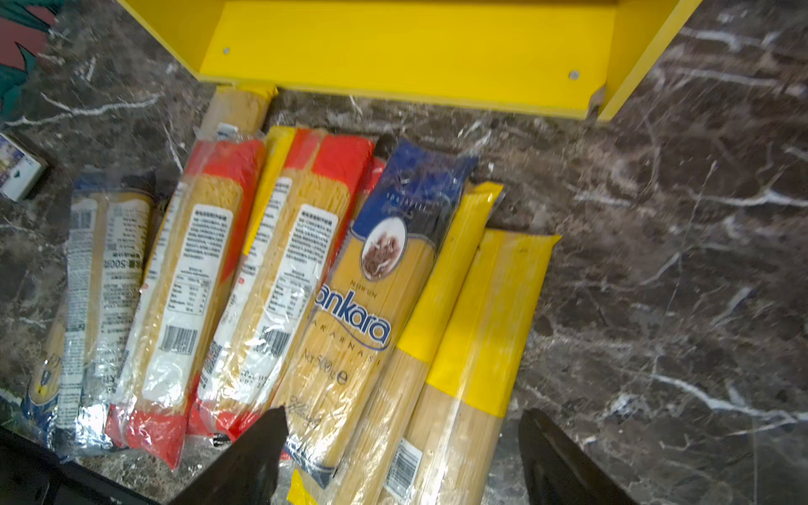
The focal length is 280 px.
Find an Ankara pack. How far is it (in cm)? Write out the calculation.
Pixel: (362, 297)
Edge pixels: (322, 285), (404, 325)
Size in pixels = √((404 - 322)² + (325 - 285)²) = 91 px
True size ≈ 7.9 cm
Depth = focal length × true size / size in pixels = 280 × 7.9 / 91 = 24.3 cm
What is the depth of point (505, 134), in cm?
29.8
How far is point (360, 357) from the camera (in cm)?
22.7
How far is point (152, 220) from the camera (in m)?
0.324
